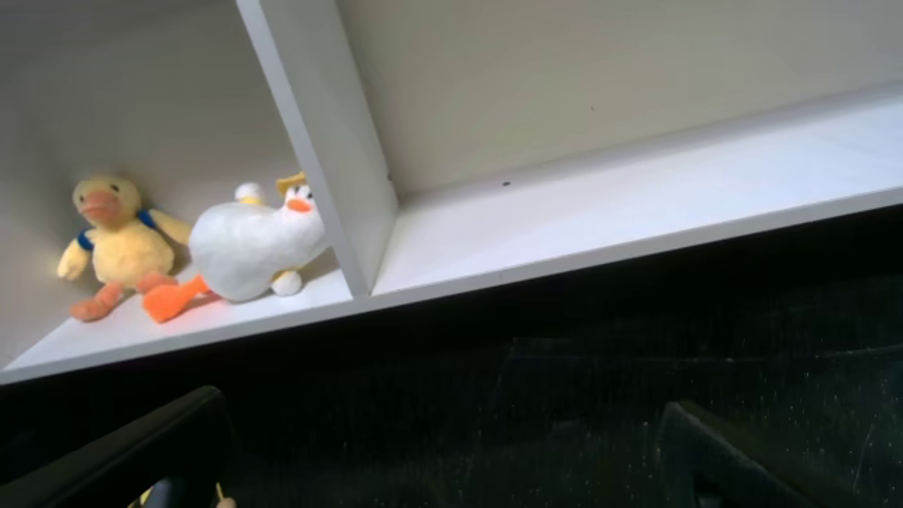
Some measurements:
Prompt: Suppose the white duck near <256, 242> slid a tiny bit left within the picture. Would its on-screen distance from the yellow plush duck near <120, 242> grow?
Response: no

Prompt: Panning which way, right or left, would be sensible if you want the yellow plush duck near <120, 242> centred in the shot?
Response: left

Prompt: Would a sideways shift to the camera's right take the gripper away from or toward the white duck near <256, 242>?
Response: away from

